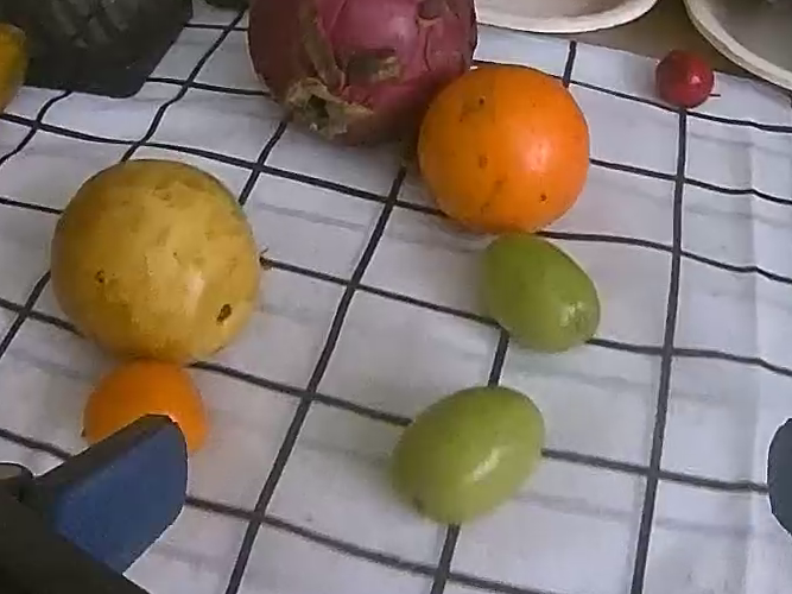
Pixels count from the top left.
Suppose two copies of the tiny red fruit at (685, 82) slid sideways at the same speed in opposite directions. Which way, right or left, is the one that exits the photo first going? Return JSON.

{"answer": "right"}

Which appears later when sweeping across the photo from right to left, the green fruit at (468, 452) or the tiny red fruit at (685, 82)? Return JSON.

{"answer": "the green fruit"}

Would the green fruit at (468, 452) need a longer hook than the tiny red fruit at (685, 82) to pull it in to the camera? Return JSON.

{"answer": "no"}

